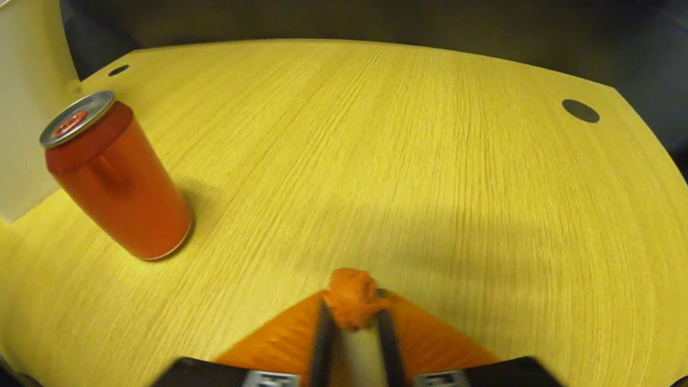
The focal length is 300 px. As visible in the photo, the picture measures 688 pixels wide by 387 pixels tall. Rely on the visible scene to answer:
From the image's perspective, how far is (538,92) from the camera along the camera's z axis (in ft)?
1.03

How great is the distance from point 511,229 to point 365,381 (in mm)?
147

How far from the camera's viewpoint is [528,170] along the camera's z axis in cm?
22.1

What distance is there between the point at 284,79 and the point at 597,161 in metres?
0.38

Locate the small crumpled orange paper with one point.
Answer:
(351, 292)

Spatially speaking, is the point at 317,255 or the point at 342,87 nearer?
the point at 317,255

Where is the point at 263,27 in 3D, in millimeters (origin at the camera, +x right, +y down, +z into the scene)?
(-147, -329, 433)

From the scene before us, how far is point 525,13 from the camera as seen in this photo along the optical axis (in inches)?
11.37

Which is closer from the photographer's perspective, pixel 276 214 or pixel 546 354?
pixel 546 354

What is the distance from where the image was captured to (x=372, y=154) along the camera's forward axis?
242 mm

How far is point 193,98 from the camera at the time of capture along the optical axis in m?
0.33

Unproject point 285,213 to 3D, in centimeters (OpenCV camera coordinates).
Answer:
(-4.1, 1.6, 20.4)

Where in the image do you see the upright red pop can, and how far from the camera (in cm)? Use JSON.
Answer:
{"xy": [118, 183], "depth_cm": 12.2}

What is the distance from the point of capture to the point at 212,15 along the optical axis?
41.3 centimetres

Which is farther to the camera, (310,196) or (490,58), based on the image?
(490,58)

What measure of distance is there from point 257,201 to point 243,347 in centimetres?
13.6

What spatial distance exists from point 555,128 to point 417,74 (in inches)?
7.35

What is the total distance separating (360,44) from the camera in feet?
1.36

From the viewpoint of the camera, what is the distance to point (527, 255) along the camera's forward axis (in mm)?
168
